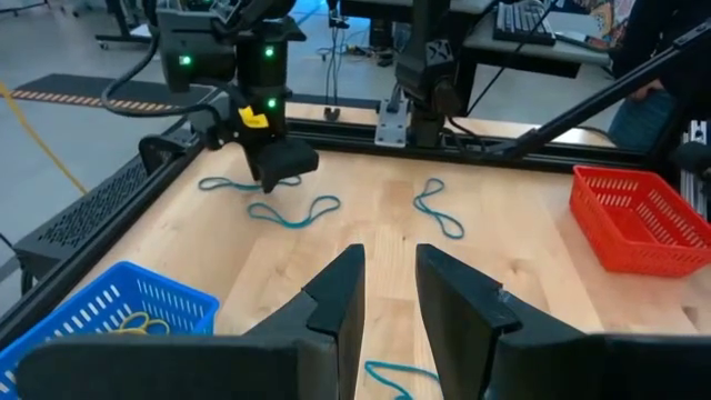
How far in the gripper's pointing direction does the blue basket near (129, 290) lie beyond the fingertips? Tell me briefly. Answer: 0.181 meters.
If you want to line up with the blue basket, is it a left or a right move? Tell me briefly. Answer: From what I can see, left.
